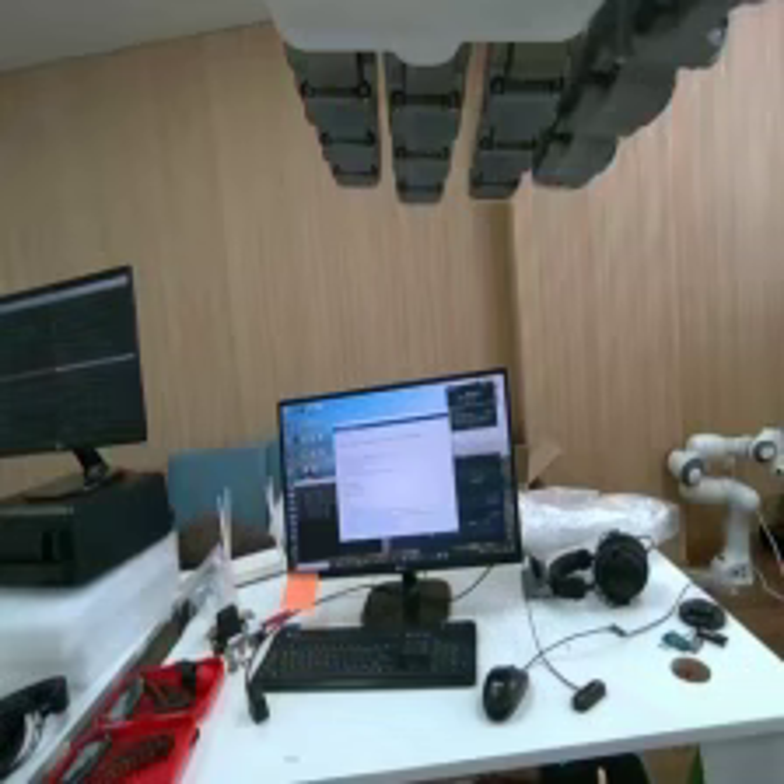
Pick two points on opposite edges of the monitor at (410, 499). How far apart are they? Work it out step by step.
Actual span: about 53.6 cm
Endpoints: (284, 511), (514, 490)
Span in the image = sqrt((514 - 284)^2 + (511 - 490)^2) = 231 px
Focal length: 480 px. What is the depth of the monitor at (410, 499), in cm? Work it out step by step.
Depth = focal length * actual span / span in the image = 480 * 53.6 / 231 = 111.4 cm
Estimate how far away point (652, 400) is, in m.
2.574
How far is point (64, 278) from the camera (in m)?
2.871
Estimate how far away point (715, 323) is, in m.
2.635
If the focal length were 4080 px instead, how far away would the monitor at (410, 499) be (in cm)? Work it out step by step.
Depth = focal length * actual span / span in the image = 4080 * 53.6 / 231 = 946.7 cm
